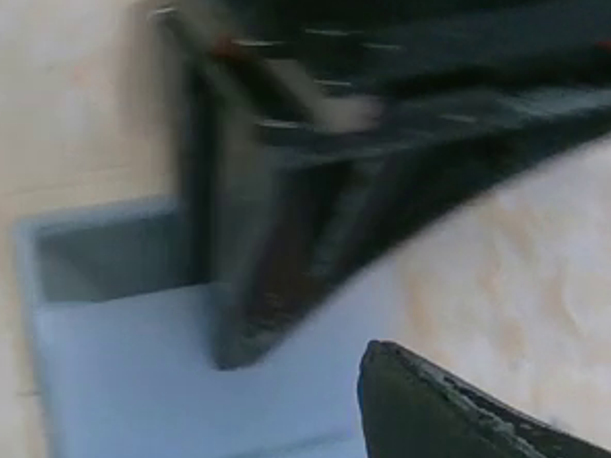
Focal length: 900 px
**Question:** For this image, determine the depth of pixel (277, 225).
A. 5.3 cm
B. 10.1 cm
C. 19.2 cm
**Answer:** C

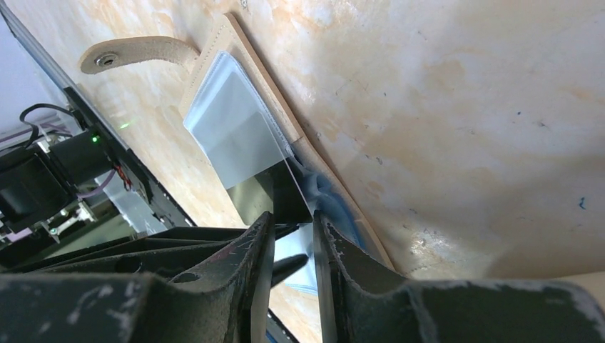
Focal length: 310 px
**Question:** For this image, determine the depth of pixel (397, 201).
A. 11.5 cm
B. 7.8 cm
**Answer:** A

